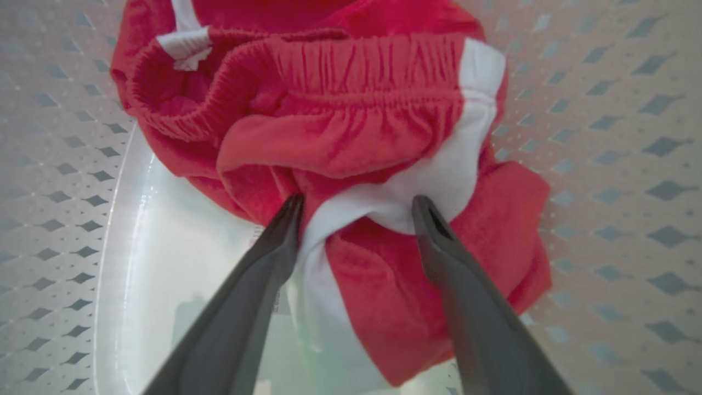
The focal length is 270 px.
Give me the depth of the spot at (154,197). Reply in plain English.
It's 15.1cm away.

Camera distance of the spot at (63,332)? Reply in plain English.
11.5cm, roughly.

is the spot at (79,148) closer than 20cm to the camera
Yes.

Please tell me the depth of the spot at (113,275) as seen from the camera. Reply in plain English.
It's about 13.6cm away.

